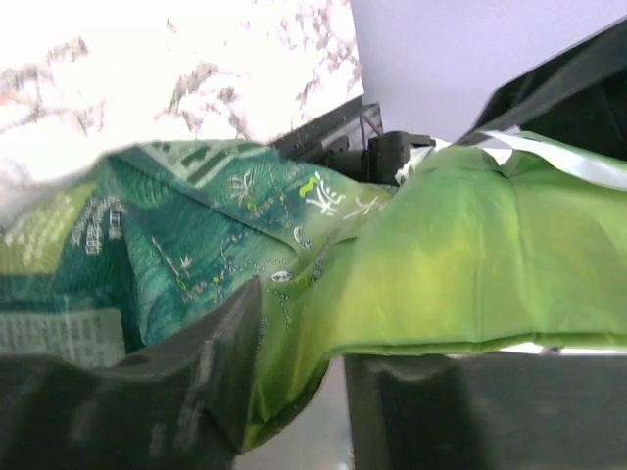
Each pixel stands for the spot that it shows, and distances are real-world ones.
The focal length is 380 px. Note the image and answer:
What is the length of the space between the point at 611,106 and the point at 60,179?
32.3 centimetres

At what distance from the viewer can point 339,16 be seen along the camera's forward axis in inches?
24.72

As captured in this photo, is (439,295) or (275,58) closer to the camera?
(439,295)

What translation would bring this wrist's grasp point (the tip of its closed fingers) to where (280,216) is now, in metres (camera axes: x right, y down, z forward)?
(-0.012, -0.030, 0.048)

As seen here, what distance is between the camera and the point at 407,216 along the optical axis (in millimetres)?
118

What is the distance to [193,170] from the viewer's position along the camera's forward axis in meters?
0.220

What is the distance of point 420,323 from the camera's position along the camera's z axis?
0.093 meters

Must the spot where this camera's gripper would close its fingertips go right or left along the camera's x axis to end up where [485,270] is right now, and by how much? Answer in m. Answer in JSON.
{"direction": "right", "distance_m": 0.053}

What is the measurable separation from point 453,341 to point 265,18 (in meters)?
0.445

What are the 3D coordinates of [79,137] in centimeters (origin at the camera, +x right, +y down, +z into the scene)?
(-14.9, -6.4, 23.9)

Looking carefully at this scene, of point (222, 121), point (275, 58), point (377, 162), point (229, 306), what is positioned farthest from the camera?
point (377, 162)

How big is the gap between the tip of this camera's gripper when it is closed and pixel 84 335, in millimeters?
90

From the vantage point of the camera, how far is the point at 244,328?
11.1cm

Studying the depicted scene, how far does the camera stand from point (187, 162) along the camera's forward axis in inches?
8.84

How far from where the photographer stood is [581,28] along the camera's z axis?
1.974 ft

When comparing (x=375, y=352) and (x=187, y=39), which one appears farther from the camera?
(x=187, y=39)

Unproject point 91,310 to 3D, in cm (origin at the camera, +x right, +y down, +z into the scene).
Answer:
(-9.2, 2.9, 15.6)

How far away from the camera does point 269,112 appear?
1.448ft

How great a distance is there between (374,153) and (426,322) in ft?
1.445

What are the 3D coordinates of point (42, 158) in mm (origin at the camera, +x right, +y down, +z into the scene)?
(-159, -47, 220)

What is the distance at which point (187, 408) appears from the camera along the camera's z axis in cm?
6.4

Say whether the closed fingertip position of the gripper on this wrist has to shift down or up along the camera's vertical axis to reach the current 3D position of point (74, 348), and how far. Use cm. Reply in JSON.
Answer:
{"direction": "down", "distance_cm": 2.5}

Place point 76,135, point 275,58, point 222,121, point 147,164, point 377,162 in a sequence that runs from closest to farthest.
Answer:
point 147,164 → point 76,135 → point 222,121 → point 275,58 → point 377,162

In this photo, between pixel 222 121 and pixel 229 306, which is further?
pixel 222 121

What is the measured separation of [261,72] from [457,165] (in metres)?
0.341

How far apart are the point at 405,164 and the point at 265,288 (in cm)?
37.9

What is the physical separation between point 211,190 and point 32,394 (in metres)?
0.185
